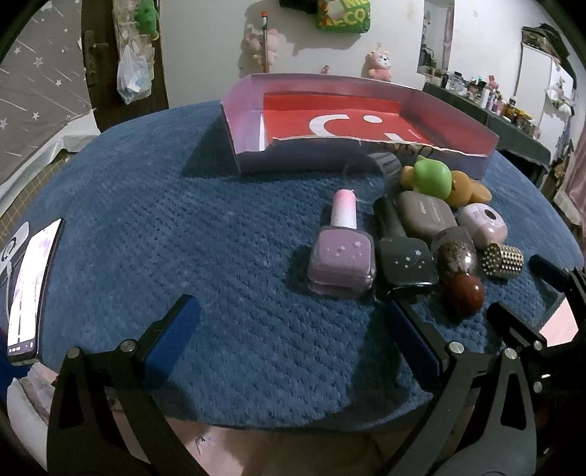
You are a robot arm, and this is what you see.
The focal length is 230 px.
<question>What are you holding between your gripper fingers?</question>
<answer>Nothing.</answer>
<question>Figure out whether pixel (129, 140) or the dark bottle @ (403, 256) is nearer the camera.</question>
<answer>The dark bottle @ (403, 256)</answer>
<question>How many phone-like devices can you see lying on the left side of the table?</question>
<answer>One.</answer>
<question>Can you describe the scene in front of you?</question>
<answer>A table with a textured dark blue surface has a cluster of small bottles and rounded objects on its right side, with an open pink and red box behind them. A phone-like device lies at the left edge. Behind the table are a pale wall, hanging bags, some toys and a cluttered shelf.</answer>
